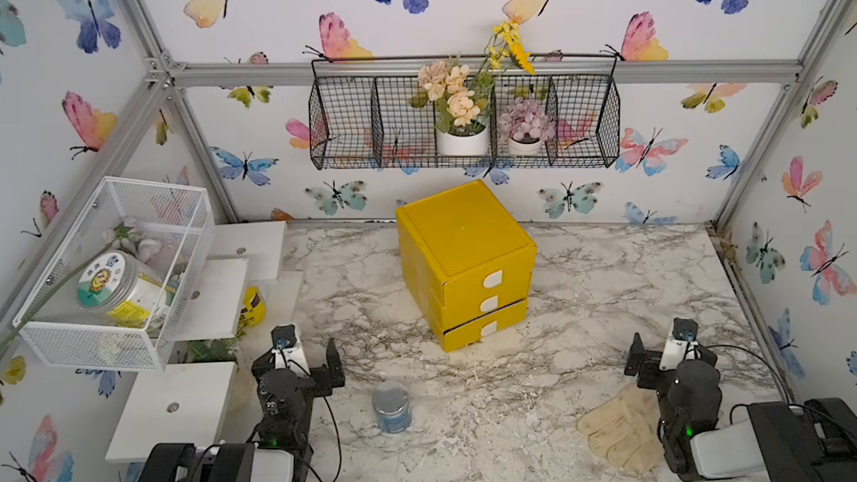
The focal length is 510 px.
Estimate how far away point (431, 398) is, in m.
0.954
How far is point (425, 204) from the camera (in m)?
0.968
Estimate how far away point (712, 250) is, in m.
1.194
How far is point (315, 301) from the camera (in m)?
1.102
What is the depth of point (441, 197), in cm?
97.7
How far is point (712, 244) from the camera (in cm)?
120.1
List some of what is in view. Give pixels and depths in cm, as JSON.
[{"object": "yellow toy on shelf", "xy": [254, 303], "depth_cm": 99.4}]
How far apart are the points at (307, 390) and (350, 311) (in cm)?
30.3
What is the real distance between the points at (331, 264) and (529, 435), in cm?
57.4
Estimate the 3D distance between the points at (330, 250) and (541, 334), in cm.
52.2
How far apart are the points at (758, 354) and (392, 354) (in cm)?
72.7
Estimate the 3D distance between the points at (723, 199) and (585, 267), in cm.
37.9
